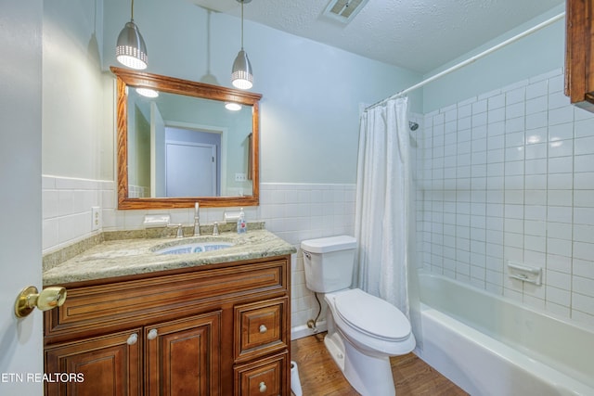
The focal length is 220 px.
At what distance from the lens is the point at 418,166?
2279mm

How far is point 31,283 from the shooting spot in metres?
0.47

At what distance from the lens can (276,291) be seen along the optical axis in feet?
3.54

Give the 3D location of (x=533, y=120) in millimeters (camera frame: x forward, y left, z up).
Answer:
(1523, -1651, 545)

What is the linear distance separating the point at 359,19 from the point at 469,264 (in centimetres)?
213

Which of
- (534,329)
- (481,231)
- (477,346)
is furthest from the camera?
(481,231)

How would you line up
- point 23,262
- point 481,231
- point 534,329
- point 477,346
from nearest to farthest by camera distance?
point 23,262
point 477,346
point 534,329
point 481,231

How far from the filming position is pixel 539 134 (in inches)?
58.9

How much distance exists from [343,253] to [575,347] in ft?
4.70

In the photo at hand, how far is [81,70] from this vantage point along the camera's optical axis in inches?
41.6

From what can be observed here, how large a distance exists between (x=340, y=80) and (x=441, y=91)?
106 cm

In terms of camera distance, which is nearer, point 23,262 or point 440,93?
point 23,262

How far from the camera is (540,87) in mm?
1488

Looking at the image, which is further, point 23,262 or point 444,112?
point 444,112

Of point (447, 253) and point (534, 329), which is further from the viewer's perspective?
point (447, 253)

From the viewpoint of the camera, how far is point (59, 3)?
0.90 metres

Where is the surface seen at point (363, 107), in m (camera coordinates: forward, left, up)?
(1.92, -0.58, 0.80)

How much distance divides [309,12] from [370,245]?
1.70m

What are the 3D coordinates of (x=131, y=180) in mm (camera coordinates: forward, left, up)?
(1291, 981, 104)

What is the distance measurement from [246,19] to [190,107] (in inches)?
29.5

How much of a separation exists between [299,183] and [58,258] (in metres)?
1.33

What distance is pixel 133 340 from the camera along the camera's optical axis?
826mm

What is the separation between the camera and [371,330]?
1132 millimetres
